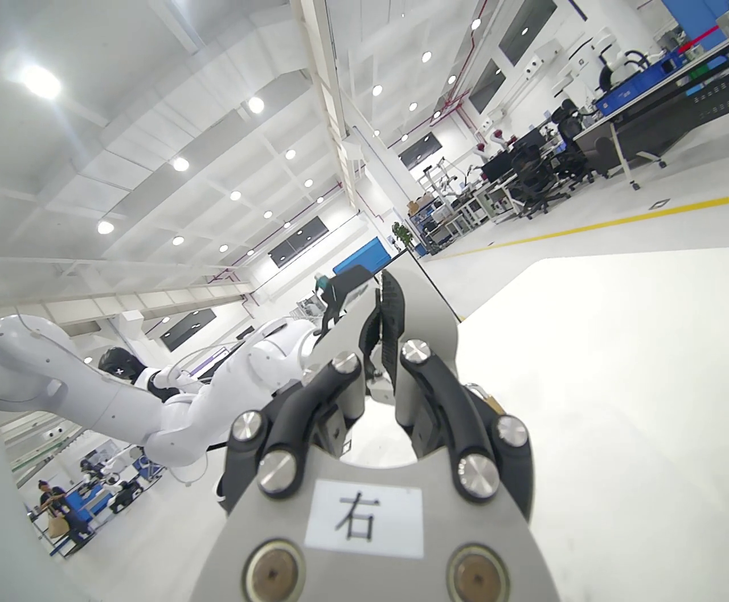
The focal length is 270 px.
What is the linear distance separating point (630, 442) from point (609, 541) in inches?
3.25

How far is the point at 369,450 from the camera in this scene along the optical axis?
47.6cm

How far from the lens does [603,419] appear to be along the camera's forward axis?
9.41 inches

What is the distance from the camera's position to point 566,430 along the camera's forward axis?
25.7 cm

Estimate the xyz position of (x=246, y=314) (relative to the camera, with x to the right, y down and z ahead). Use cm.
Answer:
(-286.7, 65.5, 621.0)

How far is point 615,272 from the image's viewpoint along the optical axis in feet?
1.327

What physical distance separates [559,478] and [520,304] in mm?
367

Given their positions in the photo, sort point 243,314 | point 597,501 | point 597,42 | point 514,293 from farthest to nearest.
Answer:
point 243,314 > point 597,42 > point 514,293 > point 597,501

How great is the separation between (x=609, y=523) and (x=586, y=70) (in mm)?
4308

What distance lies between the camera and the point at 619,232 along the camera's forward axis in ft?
6.234

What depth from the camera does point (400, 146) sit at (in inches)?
257.15

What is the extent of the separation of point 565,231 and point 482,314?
109.18 inches

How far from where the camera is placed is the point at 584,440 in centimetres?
23.6

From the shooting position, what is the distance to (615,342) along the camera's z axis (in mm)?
301

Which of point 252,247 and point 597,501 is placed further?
point 252,247

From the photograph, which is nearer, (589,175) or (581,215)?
(581,215)

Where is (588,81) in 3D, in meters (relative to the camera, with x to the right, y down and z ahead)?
(2.456, -2.300, 2.818)

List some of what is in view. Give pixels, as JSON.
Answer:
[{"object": "brass padlock", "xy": [486, 398]}]
